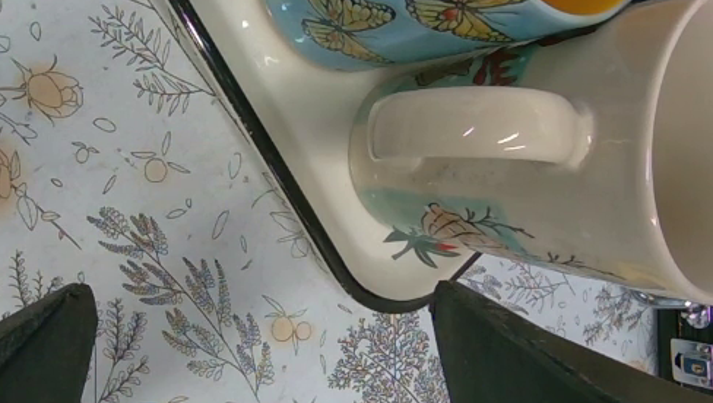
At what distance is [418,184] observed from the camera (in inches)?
9.68

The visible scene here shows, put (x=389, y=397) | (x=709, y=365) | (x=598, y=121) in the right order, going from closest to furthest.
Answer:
(x=598, y=121), (x=389, y=397), (x=709, y=365)

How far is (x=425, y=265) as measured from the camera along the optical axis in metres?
0.31

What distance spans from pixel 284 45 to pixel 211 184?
0.212 feet

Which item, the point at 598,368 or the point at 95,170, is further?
the point at 95,170

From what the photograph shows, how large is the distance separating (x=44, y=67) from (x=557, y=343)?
0.616ft

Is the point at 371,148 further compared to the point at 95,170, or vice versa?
the point at 95,170

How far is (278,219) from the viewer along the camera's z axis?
269 mm

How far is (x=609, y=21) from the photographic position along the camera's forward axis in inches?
7.74

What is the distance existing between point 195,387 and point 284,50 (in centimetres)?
14.3

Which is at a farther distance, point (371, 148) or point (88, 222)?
point (88, 222)

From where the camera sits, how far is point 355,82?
11.06 inches

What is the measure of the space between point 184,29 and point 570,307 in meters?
0.28

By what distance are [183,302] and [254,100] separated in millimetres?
87

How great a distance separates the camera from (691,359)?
0.41m

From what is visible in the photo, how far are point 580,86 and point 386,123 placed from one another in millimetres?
55

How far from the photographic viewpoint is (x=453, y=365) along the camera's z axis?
0.450ft

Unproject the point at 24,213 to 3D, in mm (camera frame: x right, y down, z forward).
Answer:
(-117, 4, 207)

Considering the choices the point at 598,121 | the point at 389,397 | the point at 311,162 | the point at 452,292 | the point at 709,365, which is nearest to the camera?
the point at 452,292

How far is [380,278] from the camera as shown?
298 millimetres

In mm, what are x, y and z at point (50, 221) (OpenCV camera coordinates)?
(-110, 7, 213)

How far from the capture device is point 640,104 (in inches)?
6.68

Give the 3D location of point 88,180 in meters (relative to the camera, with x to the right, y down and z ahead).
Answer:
(-0.098, -0.008, 0.220)
